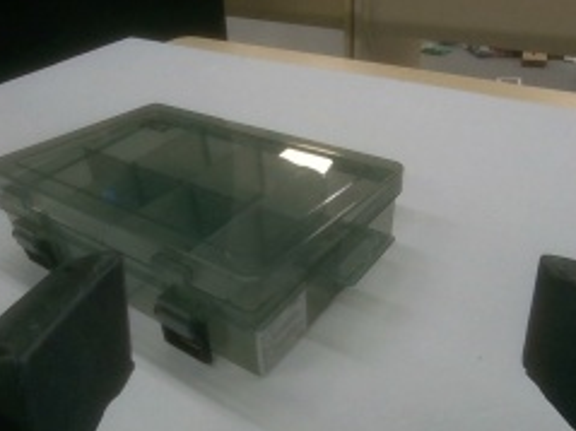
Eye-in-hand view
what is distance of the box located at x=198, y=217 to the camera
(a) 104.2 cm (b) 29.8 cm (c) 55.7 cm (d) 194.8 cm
b
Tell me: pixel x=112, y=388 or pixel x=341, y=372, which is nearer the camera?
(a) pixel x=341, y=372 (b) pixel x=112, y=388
b
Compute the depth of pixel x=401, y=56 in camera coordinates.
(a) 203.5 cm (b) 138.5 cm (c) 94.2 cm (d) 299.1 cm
a
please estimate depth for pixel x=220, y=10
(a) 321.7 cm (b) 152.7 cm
b
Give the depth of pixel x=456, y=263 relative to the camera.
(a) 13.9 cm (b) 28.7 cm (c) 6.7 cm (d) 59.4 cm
b
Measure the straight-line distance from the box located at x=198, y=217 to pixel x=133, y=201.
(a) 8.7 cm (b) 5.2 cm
b
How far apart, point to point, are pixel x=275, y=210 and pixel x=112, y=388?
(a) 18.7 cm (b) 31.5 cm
a
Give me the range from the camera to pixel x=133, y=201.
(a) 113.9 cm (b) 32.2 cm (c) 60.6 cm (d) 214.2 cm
b
